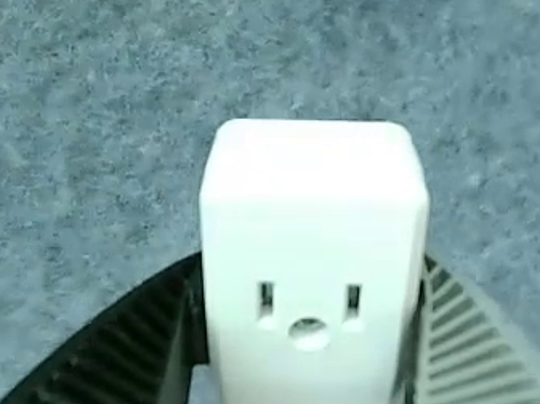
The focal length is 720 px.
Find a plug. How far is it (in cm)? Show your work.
Position in the image: (311, 206)
Endpoints: (204, 290), (417, 290)
Apparent size = 417 - 204 = 213 px
Actual size ≈ 3.1 cm
Depth = focal length · actual size / apparent size = 720 · 3.1 / 213 = 10.5 cm
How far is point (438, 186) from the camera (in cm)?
18.2
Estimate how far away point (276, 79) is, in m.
0.18
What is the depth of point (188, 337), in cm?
11.2
